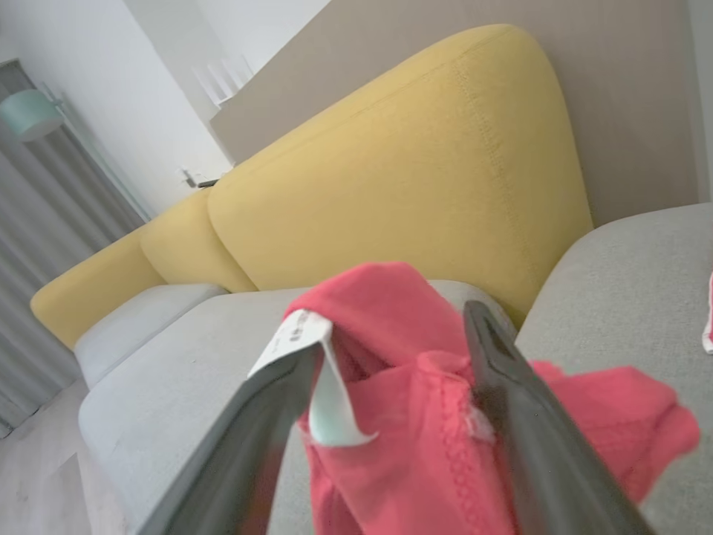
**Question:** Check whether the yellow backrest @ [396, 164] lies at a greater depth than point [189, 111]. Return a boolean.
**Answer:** false

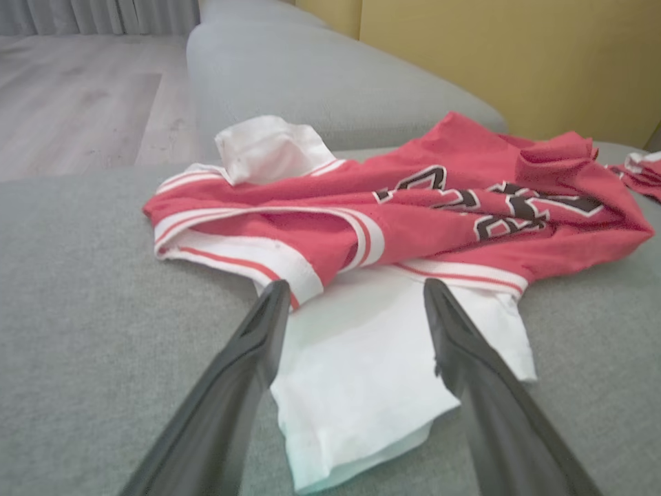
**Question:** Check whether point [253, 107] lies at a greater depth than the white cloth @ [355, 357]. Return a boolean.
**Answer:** true

